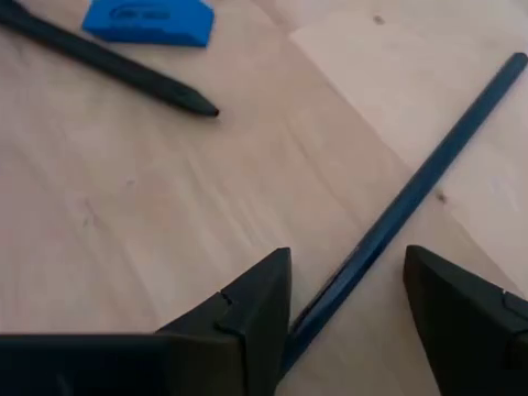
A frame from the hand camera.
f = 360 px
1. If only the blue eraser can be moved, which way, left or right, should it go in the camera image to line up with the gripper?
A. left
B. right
B
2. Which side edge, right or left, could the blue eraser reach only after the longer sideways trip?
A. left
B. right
B
